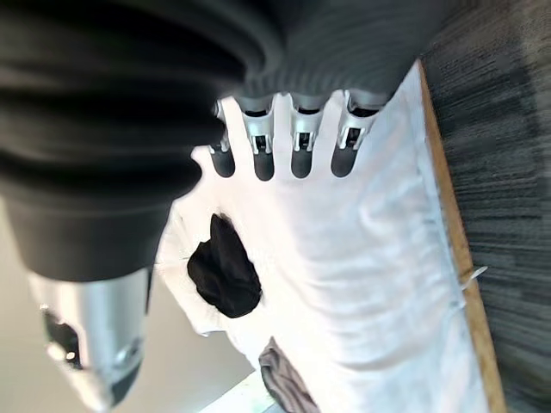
Tell me if the surface at (406, 224) is farther away than the surface at (40, 394). (Y/N) N
Can you tell me whether the surface at (136, 345) or the surface at (531, 336) is closer to the camera? surface at (136, 345)
Could you estimate how far the surface at (454, 255) is from the camera in millimeters? Just the number. 495
What's the camera's distance to the surface at (412, 333) in millimeters? Just the number. 435
Give me the depth of the surface at (423, 201). In millimeters, please. Just the number. 431
